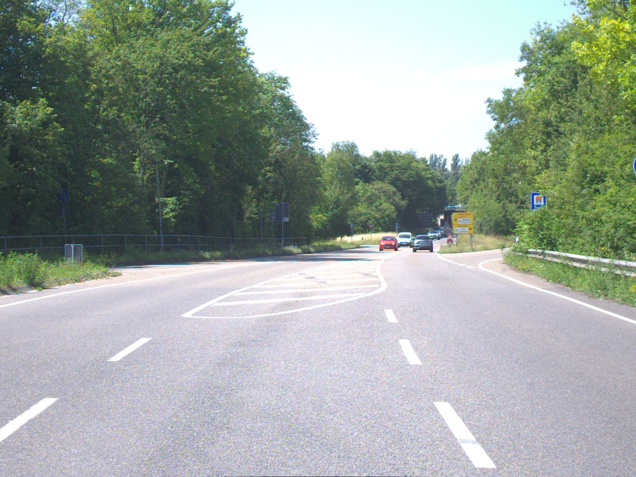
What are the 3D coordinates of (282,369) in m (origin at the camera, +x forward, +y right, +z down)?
(13.68, -0.35, 1.31)

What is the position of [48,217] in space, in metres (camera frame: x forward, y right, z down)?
(56.48, -11.20, -0.86)

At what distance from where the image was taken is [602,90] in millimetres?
47808

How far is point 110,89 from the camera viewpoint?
6817 cm

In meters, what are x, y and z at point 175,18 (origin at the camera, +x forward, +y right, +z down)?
(70.11, -7.36, -11.24)

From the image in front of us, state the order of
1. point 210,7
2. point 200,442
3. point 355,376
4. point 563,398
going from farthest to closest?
point 210,7 > point 355,376 > point 563,398 > point 200,442

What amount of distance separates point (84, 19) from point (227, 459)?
196 ft

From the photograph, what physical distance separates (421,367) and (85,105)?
158ft

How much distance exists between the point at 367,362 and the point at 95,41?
47256 mm

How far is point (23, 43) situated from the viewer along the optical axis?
5875cm

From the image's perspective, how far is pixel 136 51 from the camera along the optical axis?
224 ft

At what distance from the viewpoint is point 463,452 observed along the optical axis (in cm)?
882

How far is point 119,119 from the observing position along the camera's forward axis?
66.1 m

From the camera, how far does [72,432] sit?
9537mm

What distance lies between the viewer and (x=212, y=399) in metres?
11.4

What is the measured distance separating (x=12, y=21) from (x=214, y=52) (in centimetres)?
1401

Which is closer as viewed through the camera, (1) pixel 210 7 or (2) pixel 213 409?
(2) pixel 213 409

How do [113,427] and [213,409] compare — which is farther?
[213,409]

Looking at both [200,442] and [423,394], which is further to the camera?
[423,394]

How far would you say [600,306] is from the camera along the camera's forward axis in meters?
24.2

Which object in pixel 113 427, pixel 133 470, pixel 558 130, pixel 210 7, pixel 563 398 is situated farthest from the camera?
pixel 210 7

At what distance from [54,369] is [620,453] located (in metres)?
6.53

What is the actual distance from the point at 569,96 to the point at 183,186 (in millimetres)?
27019
